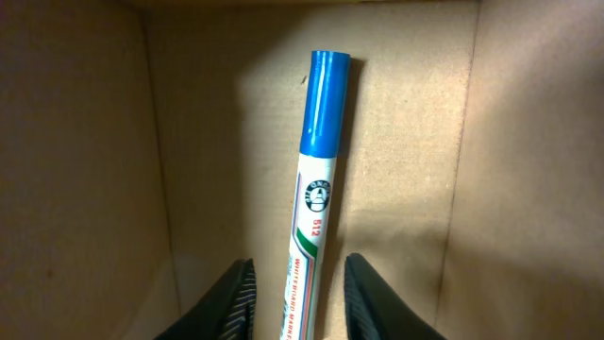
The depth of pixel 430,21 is 11.3 centimetres.
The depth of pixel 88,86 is 10.4 centimetres.
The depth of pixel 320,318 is 15.5 centimetres.
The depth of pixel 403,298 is 14.5 centimetres.
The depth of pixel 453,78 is 11.7 centimetres.
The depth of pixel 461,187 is 11.9 centimetres.
